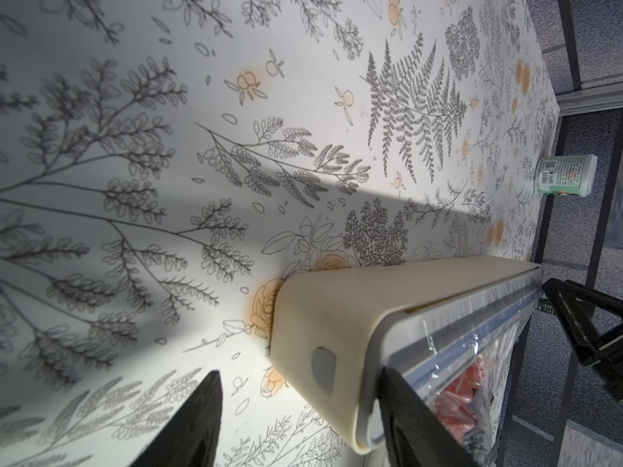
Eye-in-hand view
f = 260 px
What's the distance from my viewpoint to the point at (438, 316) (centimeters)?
around 12.2 cm
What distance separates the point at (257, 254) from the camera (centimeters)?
around 12.3 cm
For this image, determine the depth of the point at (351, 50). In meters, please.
around 0.146 m
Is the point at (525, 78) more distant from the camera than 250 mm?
yes
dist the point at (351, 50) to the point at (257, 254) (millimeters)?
around 117 mm
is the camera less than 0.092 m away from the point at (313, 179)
no
